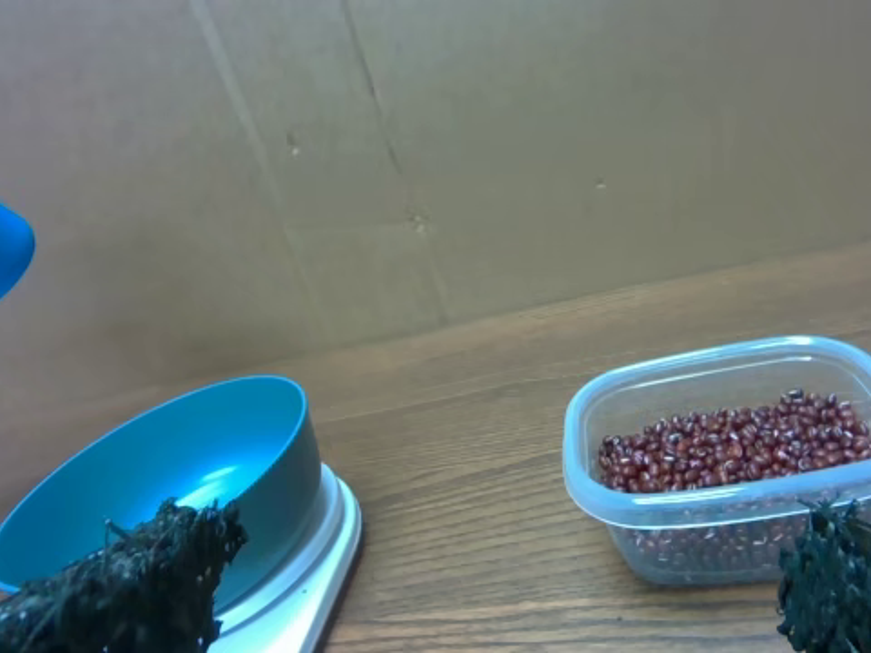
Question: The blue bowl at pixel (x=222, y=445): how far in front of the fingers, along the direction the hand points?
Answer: Approximately 25.8 centimeters

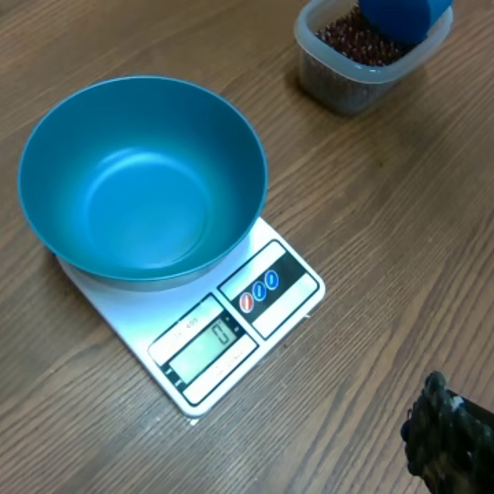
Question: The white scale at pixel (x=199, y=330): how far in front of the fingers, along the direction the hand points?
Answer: Approximately 20.5 centimeters

